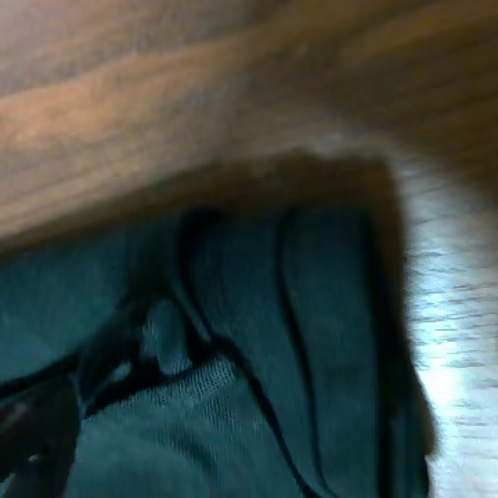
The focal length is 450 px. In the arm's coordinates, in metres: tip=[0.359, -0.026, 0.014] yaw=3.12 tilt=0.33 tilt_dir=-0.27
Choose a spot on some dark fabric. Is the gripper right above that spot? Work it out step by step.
Dark fabric: pixel (251, 410)
Spot straight below the gripper: (315, 354)
Offset right in the picture: about -0.018 m
Offset up in the picture: about -0.021 m
Picture right, in the arm's axes = (cos(yaw), sin(yaw)) = (cos(3.12), sin(3.12)) = (-1.000, 0.022)
Picture up, in the arm's axes = (-sin(yaw), cos(yaw)) = (-0.022, -1.000)
Move = offset right * picture right + offset up * picture up = -0.018 * (-1.000, 0.022) + (-0.021) * (-0.022, -1.000) = (0.018, 0.021) m
Goal = tip + move = (0.359, -0.026) + (0.018, 0.021) = (0.377, -0.005) m
Length of the move = sqrt(0.018^2 + 0.021^2) = 0.028 m
Lined up (within 0.02 m)? 0.028 >= 0.02, so no
